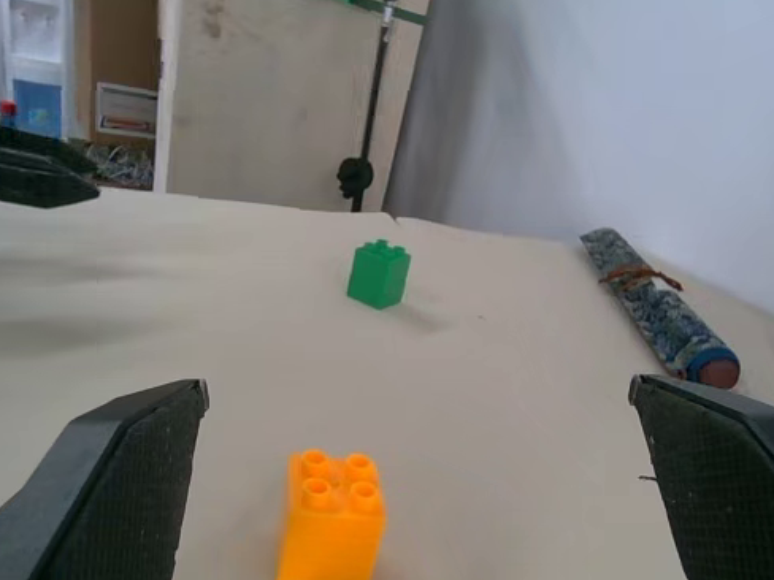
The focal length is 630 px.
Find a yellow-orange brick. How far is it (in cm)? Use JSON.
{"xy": [335, 520], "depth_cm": 20.5}
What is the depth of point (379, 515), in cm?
20.8
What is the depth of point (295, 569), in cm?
21.4
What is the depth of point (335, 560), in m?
0.21
